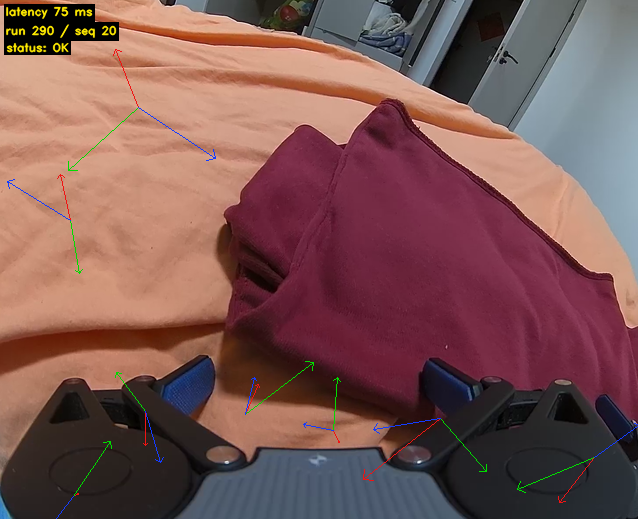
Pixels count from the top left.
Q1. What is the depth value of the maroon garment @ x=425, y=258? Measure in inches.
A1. 8.0 inches, roughly.

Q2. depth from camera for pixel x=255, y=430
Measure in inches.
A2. About 4.9 inches.

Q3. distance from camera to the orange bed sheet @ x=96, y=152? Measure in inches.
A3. 7.8 inches from the camera.

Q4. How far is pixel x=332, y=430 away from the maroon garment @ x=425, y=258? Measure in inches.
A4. Approximately 4.8 inches.

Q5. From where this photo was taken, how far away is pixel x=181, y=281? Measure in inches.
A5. 6.2 inches.

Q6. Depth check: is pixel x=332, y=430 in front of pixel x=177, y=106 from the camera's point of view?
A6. Yes.

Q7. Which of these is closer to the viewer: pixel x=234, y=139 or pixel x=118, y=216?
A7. Pixel x=118, y=216 is closer to the camera.

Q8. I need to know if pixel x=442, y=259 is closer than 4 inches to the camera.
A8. No.

